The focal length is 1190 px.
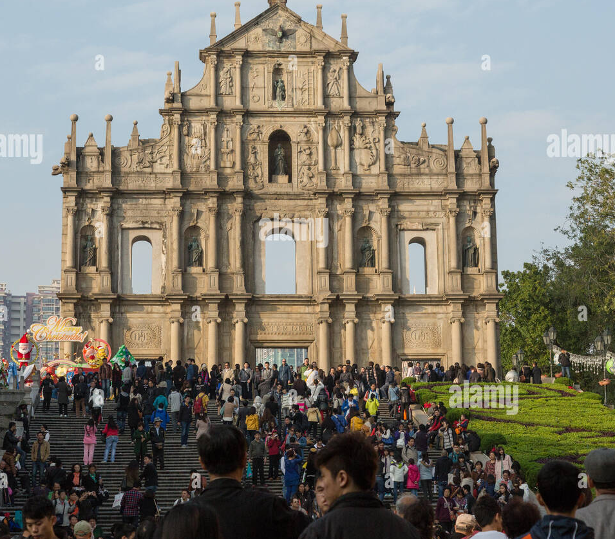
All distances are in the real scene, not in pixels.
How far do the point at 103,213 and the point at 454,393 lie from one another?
17.6m

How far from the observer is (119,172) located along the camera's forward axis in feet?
165

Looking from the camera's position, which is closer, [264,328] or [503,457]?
[503,457]

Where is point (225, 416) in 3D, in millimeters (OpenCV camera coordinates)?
(-2311, 4157, 33694)

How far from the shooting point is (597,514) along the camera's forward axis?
293 inches

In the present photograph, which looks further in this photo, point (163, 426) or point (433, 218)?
point (433, 218)

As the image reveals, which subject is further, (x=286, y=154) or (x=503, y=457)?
(x=286, y=154)

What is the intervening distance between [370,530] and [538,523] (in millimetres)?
1062

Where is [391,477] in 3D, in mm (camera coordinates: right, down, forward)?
(1906, 4709, 27012)

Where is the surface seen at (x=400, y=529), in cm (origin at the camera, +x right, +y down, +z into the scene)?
(49, 137, 631)

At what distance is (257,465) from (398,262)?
24.2m

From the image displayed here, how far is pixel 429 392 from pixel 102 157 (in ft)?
60.7

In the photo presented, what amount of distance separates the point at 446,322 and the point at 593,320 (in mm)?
12124

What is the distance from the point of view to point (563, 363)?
4630 centimetres

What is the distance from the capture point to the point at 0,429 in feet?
104

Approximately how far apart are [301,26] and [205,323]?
13.6m

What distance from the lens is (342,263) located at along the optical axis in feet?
164

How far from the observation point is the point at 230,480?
7.20m

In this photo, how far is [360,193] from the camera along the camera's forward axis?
5048 cm

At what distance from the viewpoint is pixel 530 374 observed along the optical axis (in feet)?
154

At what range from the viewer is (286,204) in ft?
166
